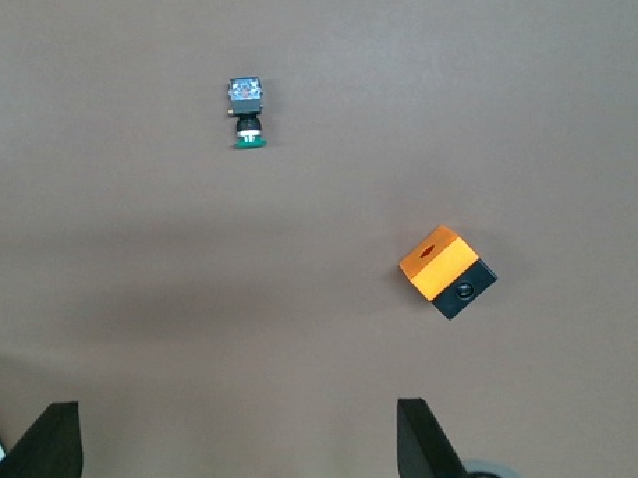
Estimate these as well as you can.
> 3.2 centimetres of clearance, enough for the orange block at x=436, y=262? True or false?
false
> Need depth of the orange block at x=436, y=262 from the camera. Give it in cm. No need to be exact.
Around 59 centimetres.
